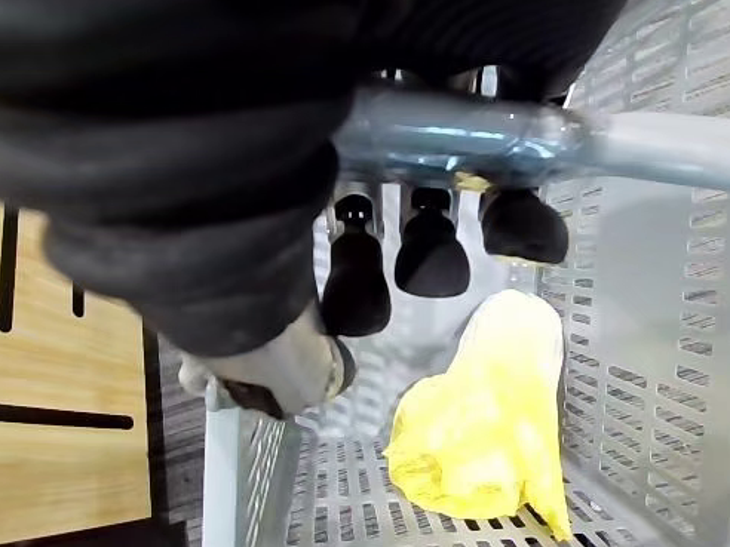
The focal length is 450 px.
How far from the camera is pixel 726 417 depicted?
225 mm

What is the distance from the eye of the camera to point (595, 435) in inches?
12.48

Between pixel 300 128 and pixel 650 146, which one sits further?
pixel 650 146

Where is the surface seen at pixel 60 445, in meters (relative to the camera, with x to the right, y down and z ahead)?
(-0.267, 0.151, 0.392)

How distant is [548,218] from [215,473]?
0.514ft

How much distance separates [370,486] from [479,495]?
0.072 metres

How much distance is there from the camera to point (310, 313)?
0.284 feet

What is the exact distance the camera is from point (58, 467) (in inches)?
15.07

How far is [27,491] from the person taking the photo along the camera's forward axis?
349mm

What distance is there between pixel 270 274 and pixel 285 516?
0.773 ft

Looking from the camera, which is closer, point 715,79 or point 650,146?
point 650,146

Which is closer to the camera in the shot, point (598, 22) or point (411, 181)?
point (598, 22)

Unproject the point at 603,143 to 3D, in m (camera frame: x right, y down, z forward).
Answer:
(0.050, -0.027, 0.095)

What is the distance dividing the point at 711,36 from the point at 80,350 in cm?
54.4

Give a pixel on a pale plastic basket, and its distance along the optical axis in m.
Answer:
[727, 392], 0.224 m

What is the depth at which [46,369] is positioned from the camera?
40.2 centimetres

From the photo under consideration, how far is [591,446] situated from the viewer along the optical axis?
1.047 ft

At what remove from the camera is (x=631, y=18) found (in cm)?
26.9
